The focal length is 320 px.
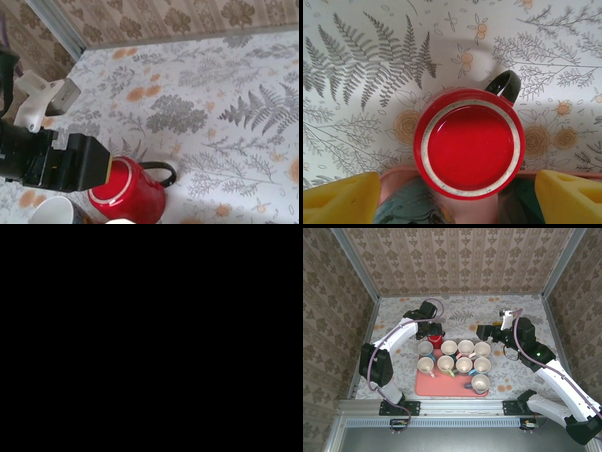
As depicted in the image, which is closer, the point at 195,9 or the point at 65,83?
the point at 65,83

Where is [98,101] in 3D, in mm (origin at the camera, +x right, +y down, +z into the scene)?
(-116, -23, 713)

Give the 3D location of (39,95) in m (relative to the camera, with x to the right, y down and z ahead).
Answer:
(-0.127, -0.018, 0.360)

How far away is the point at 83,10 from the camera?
2.743 feet

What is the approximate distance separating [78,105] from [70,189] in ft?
1.46

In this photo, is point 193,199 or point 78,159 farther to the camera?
point 193,199

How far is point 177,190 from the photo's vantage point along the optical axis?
47.0 cm

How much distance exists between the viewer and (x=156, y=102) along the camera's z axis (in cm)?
61.7

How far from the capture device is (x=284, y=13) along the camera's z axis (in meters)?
0.60

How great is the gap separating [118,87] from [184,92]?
0.571 ft

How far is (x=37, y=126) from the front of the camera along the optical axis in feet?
1.09

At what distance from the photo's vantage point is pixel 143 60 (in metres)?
0.73

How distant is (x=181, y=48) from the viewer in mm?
692

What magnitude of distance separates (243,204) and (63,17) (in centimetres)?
71.0

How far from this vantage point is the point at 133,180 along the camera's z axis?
41.1cm

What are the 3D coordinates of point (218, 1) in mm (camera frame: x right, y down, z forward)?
(136, -220, 641)

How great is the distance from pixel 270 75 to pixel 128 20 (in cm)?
40.4

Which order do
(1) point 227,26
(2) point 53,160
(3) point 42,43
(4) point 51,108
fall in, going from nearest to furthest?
(2) point 53,160, (4) point 51,108, (1) point 227,26, (3) point 42,43

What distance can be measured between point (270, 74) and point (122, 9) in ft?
1.33

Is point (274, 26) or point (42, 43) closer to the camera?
point (274, 26)

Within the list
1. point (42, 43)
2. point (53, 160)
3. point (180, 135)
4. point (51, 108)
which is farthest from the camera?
point (42, 43)

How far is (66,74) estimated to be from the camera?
948 millimetres
